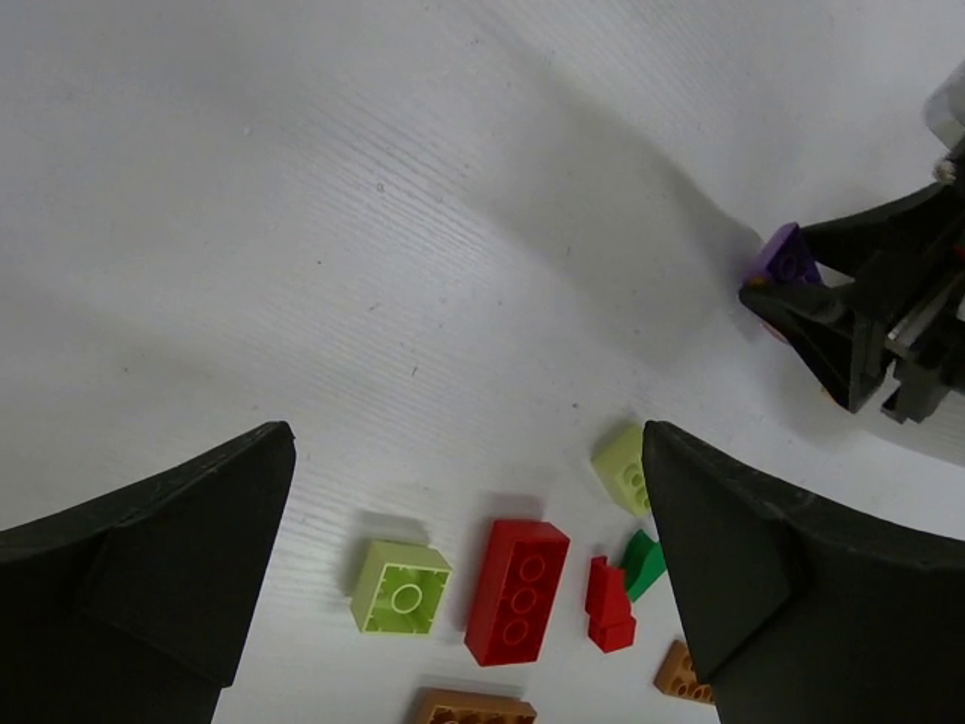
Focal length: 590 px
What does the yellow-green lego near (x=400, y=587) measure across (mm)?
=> ~36 mm.
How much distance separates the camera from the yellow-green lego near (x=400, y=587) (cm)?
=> ~24.0 cm.
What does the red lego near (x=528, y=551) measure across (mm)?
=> ~36 mm.
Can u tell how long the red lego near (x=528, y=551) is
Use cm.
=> ~6.7 cm.
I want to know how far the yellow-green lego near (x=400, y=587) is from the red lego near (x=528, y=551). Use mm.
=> ~61 mm.
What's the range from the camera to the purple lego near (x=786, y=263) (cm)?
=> ~29.8 cm.
